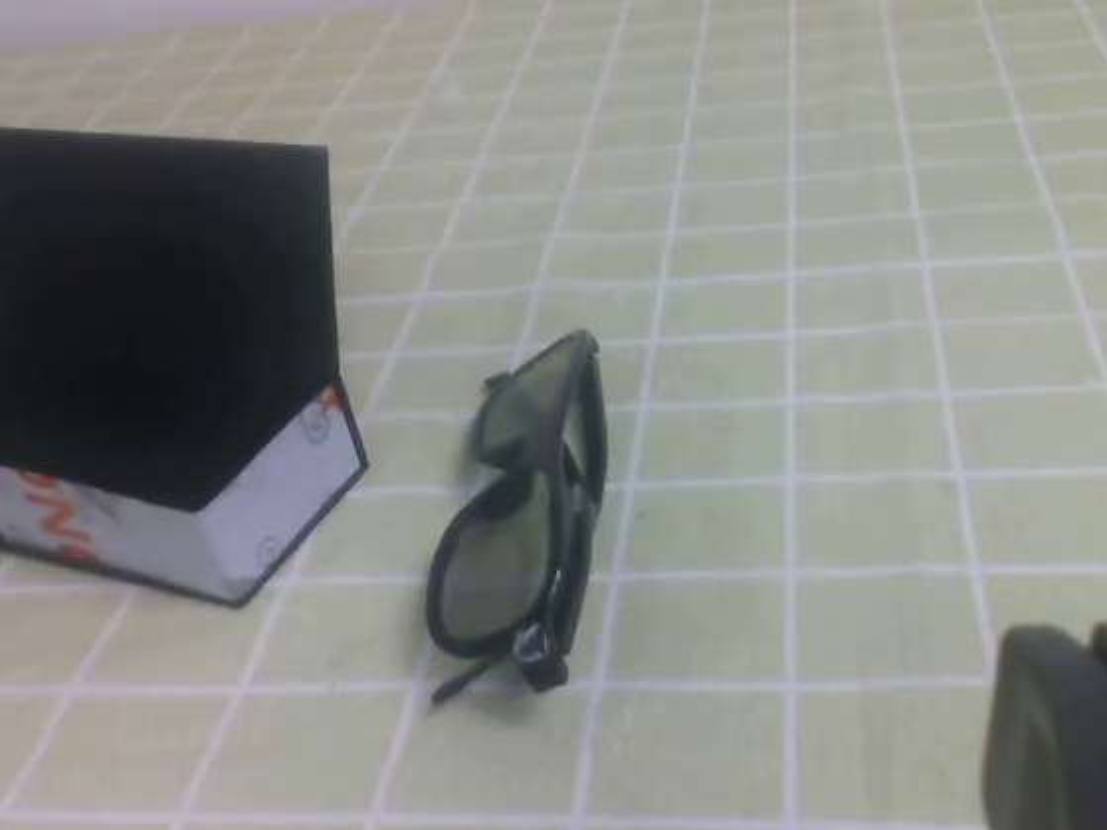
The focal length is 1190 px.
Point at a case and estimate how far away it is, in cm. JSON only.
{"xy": [167, 337], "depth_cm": 35.9}
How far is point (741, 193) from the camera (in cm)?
49.0
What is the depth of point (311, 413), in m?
0.356
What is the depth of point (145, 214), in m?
0.355
